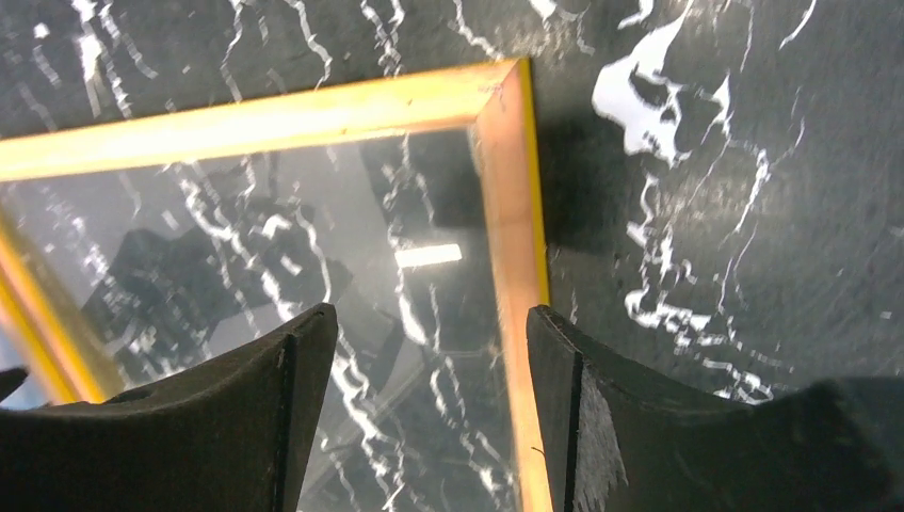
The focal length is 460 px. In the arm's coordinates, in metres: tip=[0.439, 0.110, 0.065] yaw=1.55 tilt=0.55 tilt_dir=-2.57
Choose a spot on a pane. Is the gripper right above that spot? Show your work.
Pane: at (196, 250)
Where the gripper would land: (469, 257)
Gap right in the picture ~ -0.144 m
Gap up in the picture ~ -0.014 m
Picture right, in the arm's axes = (cos(yaw), sin(yaw)) = (cos(1.55), sin(1.55)) = (0.021, 1.000)
Picture up, in the arm's axes = (-sin(yaw), cos(yaw)) = (-1.000, 0.021)
Move = gap right * picture right + gap up * picture up = -0.144 * (0.021, 1.000) + (-0.014) * (-1.000, 0.021) = (0.011, -0.144) m
Target = tip + move = (0.439, 0.110) + (0.011, -0.144) = (0.450, -0.034) m
Length of the move = sqrt(0.011**2 + (-0.144)**2) = 0.144 m
Lined up (within 0.02 m)? 0.144 >= 0.02, so no
